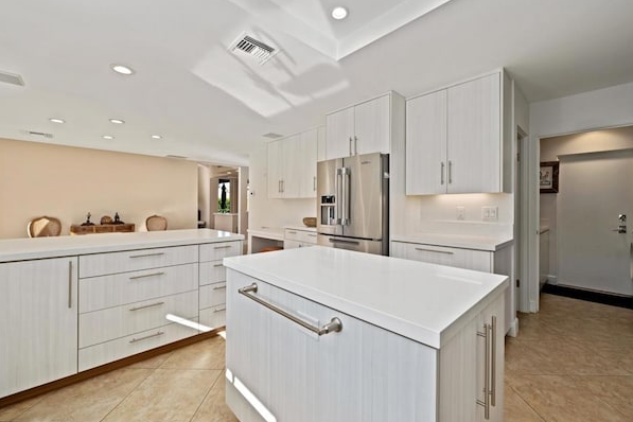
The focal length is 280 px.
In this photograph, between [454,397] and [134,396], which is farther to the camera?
[134,396]

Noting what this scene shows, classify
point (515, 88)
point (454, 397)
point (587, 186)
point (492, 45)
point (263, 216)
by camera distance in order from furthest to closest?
1. point (263, 216)
2. point (587, 186)
3. point (515, 88)
4. point (492, 45)
5. point (454, 397)

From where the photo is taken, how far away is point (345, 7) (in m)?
1.82

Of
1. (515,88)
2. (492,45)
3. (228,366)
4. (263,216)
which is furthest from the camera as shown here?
(263,216)

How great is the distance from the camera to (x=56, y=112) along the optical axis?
3.61m

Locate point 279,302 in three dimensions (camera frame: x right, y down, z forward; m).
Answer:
(-0.15, 0.36, 1.11)

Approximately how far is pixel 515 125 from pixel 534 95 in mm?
683

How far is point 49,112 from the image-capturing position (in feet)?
11.9

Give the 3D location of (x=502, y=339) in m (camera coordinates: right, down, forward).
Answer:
(0.70, 0.49, 1.06)

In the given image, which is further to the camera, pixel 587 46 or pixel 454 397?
pixel 587 46

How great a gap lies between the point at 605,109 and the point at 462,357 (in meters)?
3.48

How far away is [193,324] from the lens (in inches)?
92.0

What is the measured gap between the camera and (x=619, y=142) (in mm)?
3507

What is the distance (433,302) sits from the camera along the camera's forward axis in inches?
32.7

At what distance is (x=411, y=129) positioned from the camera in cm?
294

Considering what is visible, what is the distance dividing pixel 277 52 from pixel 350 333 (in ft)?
6.89

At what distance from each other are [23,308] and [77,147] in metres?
5.89

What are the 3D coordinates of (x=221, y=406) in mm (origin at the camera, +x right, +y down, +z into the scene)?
(-552, 1135, 1656)

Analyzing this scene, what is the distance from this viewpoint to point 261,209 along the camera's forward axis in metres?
5.64

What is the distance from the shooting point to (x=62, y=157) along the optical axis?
589 centimetres

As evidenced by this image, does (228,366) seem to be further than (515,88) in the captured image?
No

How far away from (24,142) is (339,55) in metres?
6.74

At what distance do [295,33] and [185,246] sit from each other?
71.4 inches
